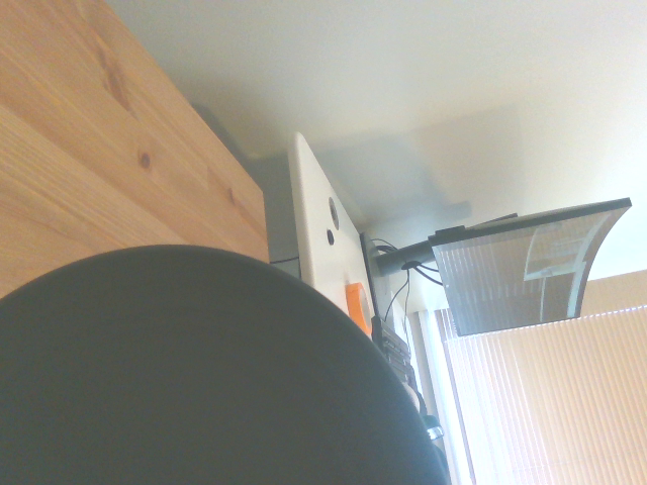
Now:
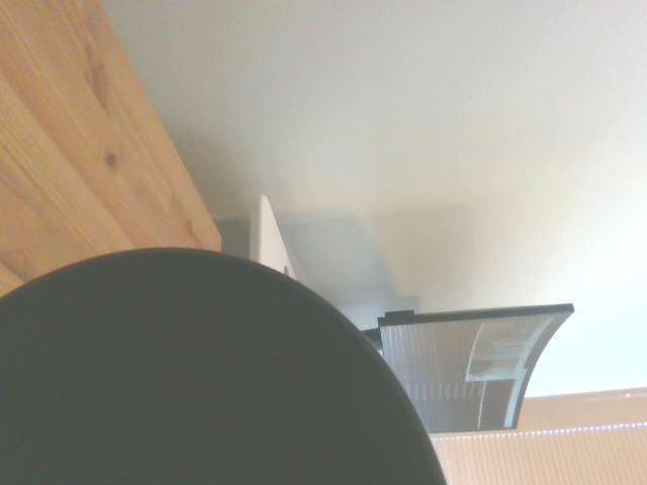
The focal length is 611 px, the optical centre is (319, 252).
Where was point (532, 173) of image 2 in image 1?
[577, 64]
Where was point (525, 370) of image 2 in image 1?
[584, 262]
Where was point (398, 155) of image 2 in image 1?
[432, 68]
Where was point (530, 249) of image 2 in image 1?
[581, 140]
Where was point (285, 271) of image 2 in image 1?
[331, 204]
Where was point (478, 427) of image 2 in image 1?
[541, 320]
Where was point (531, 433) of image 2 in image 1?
[595, 316]
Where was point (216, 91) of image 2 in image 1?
[234, 34]
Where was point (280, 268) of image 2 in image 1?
[324, 204]
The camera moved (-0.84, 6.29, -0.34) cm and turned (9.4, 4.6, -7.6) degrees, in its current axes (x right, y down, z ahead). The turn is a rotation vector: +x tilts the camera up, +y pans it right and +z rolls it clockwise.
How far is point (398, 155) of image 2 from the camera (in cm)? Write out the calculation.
Match in image 1: (432, 68)
Lens distortion: small
With the camera's turn undone = (432, 68) rotated by (-9.4, -4.6, 7.6) degrees = (395, 187)
Shift in y = 187 - 155 = 32 px
Pixels from centre = 187 - 252 = -65 px
Depth = (focal length * move down - pixels from centre * move ahead) / shift = (611 * 6.29 - (-65) * (-0.34)) / 32 = (3843.19 - 22.1) / 32 = 3821.09 / 32 = 119.4 cm
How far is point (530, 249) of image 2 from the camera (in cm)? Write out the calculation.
Match in image 1: (581, 140)
Lens distortion: small
With the camera's turn undone = (581, 140) rotated by (-9.4, -4.6, 7.6) degrees = (527, 274)
Shift in y = 274 - 249 = 25 px
Pixels from centre = 274 - 252 = 22 px
Depth = (focal length * move down - pixels from centre * move ahead) / shift = (611 * 6.29 - 22 * (-0.34)) / 25 = (3843.19 - (-7.48)) / 25 = 3850.67 / 25 = 154.0 cm
